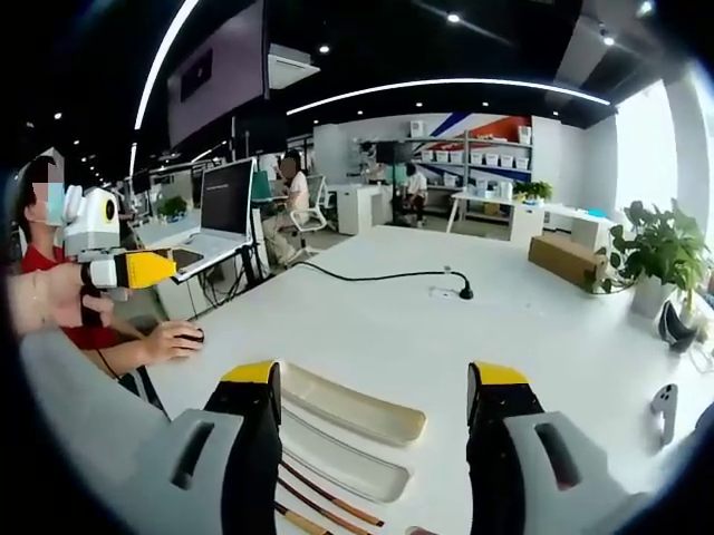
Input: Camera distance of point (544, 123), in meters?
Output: around 3.47 m
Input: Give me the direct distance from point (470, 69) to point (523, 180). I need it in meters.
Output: around 2.57 m
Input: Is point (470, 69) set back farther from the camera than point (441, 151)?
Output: no
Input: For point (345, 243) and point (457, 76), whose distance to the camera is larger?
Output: point (457, 76)
